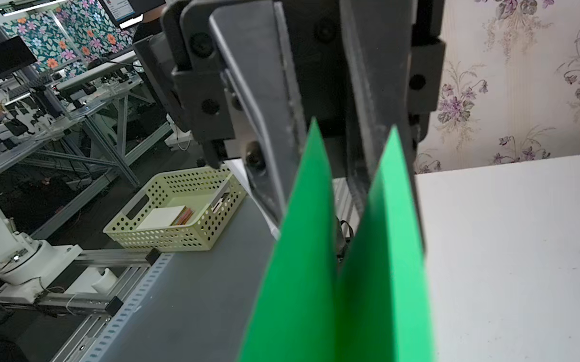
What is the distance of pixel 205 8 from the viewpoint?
0.320 feet

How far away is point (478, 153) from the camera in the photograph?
642 millimetres

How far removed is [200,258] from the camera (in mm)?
731

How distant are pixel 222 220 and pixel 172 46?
688 millimetres

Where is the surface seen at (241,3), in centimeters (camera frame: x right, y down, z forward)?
(-1.4, -4.9, 9.6)

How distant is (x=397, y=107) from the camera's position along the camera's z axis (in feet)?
0.26

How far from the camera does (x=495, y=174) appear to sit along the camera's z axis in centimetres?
57.0

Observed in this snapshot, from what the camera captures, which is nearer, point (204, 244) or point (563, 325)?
point (563, 325)

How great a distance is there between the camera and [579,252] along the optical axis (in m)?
0.40

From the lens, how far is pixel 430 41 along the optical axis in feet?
0.37

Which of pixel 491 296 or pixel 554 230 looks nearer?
pixel 491 296

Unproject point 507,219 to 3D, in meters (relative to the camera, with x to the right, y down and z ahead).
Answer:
(0.352, 0.058, 0.489)

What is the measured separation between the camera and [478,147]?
63.3cm

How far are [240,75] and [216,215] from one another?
693 millimetres

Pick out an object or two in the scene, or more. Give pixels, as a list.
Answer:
- paper [296,306]

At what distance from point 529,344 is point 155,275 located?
689mm

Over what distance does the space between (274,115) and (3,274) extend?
1.03 metres

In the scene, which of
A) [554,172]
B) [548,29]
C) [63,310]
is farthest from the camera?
[63,310]
